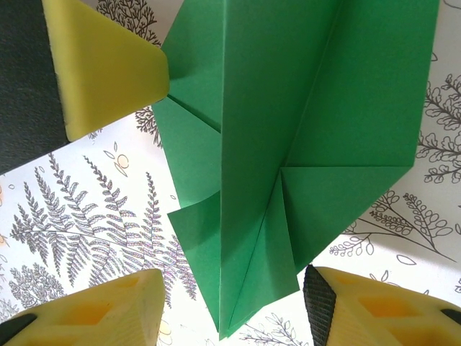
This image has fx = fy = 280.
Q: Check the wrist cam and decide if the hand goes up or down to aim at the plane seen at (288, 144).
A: Up.
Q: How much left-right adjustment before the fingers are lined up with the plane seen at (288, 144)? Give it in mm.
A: Right: 19 mm.
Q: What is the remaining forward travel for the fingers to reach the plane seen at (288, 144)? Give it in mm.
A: Around 25 mm.
